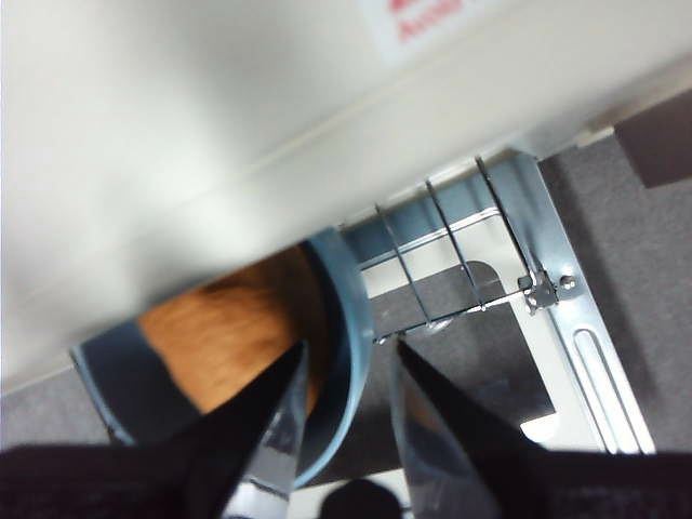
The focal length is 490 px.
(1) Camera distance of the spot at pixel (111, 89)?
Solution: Approximately 7.6 centimeters.
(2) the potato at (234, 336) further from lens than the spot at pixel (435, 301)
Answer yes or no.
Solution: no
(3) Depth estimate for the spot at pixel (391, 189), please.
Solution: Looks like 6.8 centimeters.
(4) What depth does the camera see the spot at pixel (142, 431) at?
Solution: I'd say 18.9 centimeters.
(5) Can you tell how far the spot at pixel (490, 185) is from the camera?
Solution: 21.6 centimeters or so.
